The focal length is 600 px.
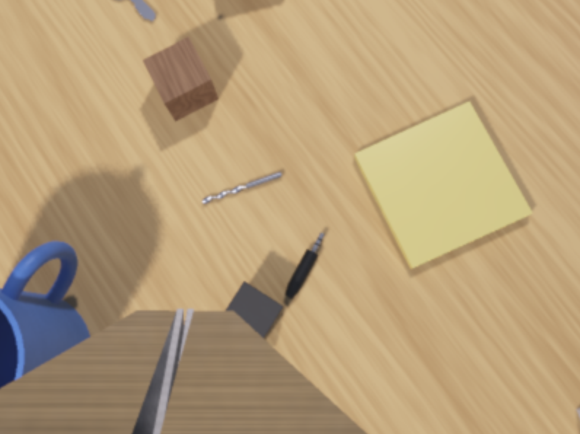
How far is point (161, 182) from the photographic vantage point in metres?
0.401

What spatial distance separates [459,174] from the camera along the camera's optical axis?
38.9 centimetres

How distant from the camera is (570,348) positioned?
0.375 meters

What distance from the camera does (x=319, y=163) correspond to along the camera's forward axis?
40.1 centimetres

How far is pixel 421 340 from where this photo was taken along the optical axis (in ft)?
1.241

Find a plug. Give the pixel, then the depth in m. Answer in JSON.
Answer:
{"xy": [303, 268], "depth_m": 0.379}

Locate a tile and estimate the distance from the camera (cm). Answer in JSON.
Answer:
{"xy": [442, 185], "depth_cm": 38.8}

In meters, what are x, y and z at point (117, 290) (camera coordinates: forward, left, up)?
(0.389, 0.113, -0.048)

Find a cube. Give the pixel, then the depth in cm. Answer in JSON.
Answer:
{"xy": [255, 309], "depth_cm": 35.6}

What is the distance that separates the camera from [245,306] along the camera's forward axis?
1.170 ft

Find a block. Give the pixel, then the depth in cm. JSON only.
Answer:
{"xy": [181, 79], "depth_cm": 37.9}

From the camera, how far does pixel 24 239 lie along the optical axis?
0.397m

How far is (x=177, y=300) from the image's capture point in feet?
1.268
